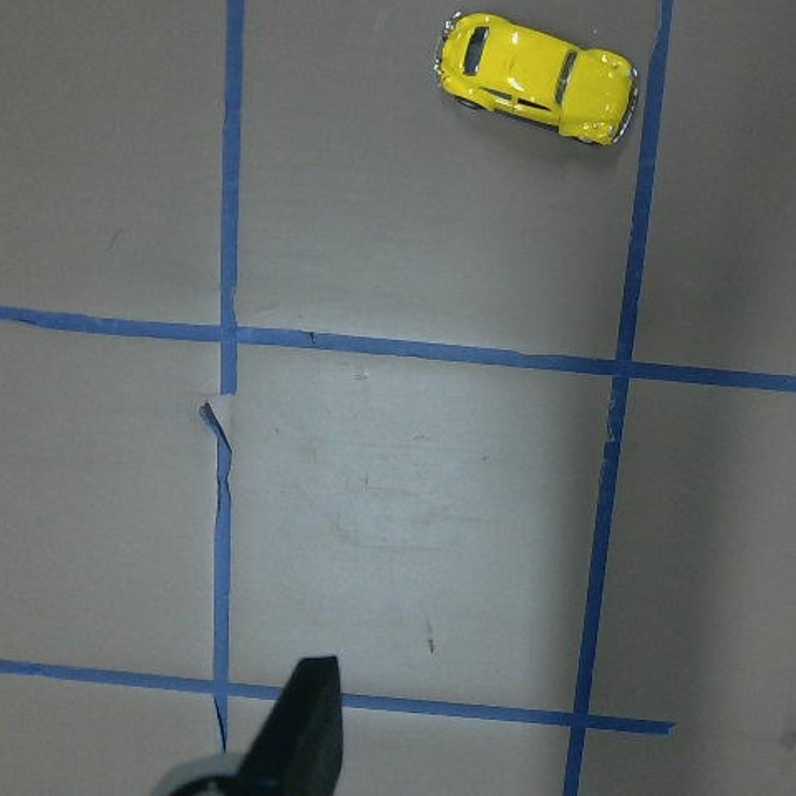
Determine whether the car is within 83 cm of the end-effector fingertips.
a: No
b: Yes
b: Yes
